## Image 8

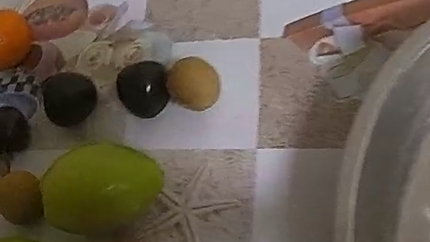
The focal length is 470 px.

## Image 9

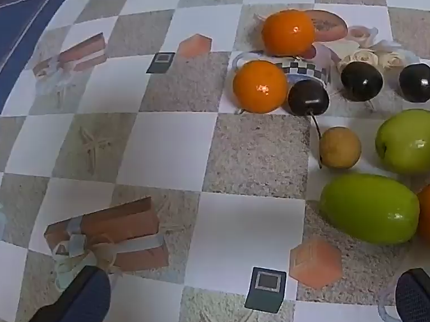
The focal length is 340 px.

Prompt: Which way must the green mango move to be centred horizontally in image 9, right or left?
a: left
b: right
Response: a

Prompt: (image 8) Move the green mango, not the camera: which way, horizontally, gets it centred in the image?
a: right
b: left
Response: a

